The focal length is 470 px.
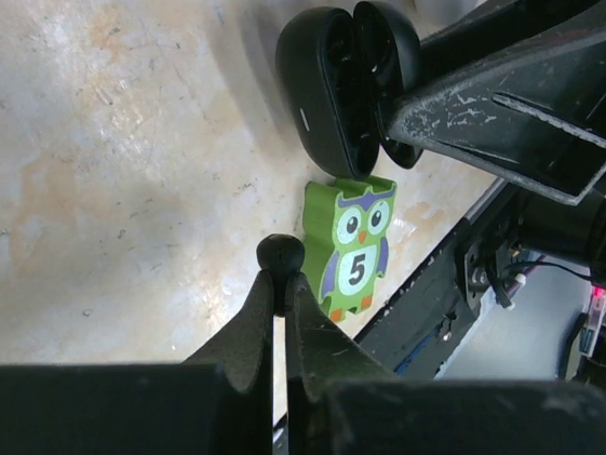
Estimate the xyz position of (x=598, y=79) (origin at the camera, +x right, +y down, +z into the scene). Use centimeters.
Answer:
(10.0, -5.0, 16.1)

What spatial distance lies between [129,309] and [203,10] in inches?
4.20

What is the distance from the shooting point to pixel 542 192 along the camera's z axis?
173 mm

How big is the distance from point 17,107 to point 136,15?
0.145ft

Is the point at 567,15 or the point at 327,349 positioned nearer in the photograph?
the point at 327,349

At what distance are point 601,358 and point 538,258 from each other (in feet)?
20.151

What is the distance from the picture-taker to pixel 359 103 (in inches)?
6.45

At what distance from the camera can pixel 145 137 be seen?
0.493 ft

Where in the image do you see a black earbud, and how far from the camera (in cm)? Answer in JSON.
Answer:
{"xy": [283, 255], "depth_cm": 14.3}

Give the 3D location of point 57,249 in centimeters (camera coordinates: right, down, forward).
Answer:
(-7.6, 0.7, 14.0)

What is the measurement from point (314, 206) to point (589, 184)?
10.7cm

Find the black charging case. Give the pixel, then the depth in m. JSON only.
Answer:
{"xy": [346, 89], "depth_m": 0.157}

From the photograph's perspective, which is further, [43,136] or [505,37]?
[505,37]

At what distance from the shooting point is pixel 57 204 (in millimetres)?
136

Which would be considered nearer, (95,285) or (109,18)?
(109,18)

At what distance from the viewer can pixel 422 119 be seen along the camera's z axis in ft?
0.507

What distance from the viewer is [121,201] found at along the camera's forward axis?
0.495 ft

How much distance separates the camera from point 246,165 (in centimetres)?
18.5

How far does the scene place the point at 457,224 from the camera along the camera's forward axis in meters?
0.350
